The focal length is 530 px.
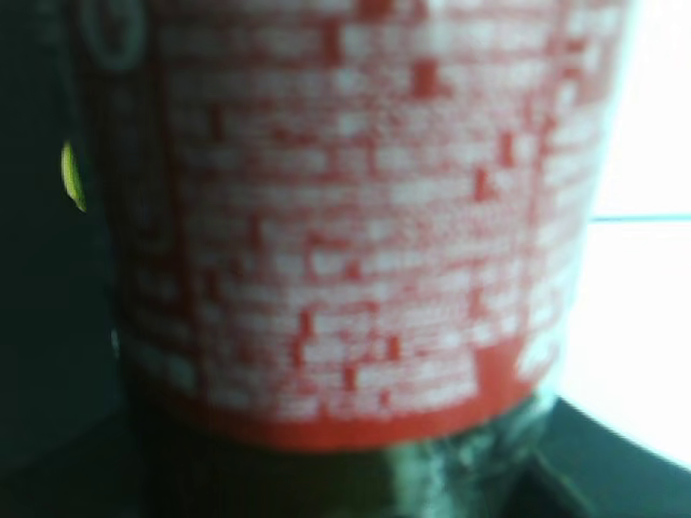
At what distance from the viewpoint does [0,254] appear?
298mm

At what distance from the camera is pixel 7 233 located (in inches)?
11.77

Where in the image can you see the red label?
(356, 216)
